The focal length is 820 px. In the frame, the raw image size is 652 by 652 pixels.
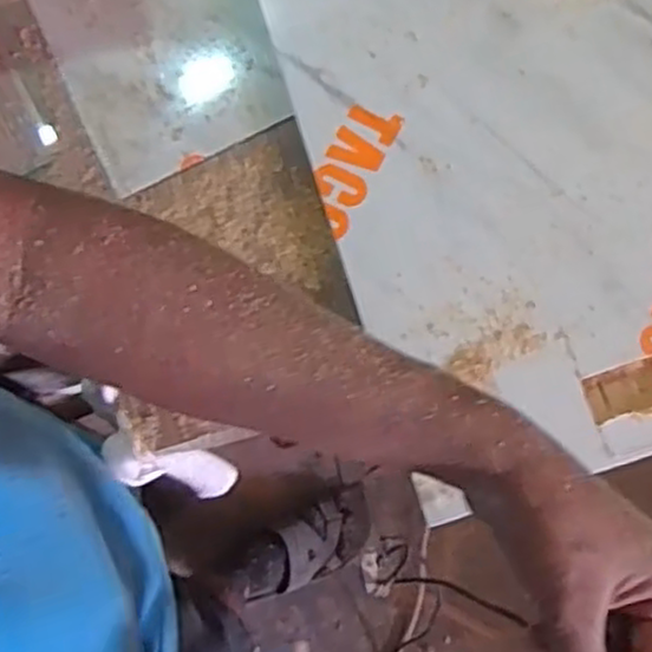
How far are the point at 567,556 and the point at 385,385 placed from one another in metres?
0.105

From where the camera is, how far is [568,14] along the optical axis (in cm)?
63.8

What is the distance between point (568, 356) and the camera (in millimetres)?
591

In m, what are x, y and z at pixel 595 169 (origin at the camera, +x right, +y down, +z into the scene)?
(0.209, -0.121, 0.615)

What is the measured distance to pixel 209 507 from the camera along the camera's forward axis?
1419 mm

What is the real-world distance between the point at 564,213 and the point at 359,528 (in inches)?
36.19

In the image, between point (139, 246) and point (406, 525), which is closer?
point (139, 246)

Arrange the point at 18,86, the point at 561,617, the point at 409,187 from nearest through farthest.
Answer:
the point at 561,617
the point at 409,187
the point at 18,86

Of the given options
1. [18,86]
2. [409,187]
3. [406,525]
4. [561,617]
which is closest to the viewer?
[561,617]

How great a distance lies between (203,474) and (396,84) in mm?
384

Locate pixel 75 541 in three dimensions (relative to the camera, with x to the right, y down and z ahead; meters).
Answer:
(-0.118, 0.102, 0.400)

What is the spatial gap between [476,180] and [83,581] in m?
0.398

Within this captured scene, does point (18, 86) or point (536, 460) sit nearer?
point (536, 460)

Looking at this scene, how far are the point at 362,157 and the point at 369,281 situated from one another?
0.099 m

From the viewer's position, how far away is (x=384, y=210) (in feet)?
2.048

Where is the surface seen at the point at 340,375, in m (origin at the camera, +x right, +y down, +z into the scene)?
(0.007, 0.021, 0.355)

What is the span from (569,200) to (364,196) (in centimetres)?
15.7

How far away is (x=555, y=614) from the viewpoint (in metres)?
0.345

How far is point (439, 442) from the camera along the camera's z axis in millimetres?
360

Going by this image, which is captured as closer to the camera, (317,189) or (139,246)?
(139,246)

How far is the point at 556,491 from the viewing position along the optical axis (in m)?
0.350

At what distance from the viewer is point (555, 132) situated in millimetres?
621

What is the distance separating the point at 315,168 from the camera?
0.633 metres
